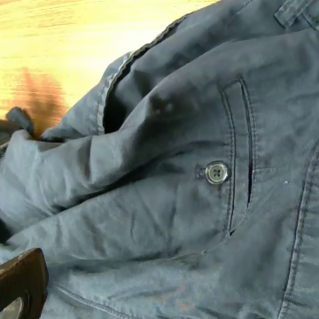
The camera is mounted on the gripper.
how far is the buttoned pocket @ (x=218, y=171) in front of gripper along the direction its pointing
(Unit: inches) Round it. I'd say 4 in.
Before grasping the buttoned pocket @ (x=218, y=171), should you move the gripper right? yep
